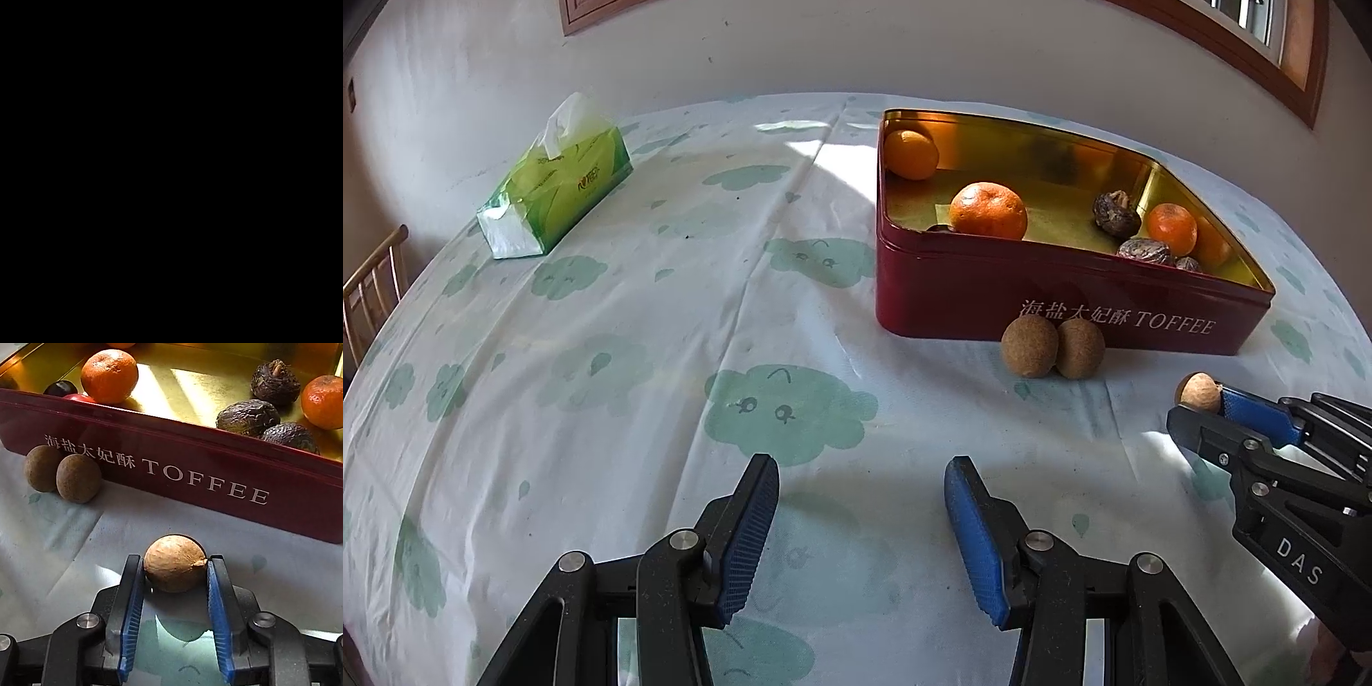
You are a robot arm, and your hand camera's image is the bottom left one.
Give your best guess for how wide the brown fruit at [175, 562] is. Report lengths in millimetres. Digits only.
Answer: 24
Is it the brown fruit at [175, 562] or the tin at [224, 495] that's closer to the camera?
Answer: brown fruit
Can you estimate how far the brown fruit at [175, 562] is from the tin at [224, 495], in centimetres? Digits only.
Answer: 4.3
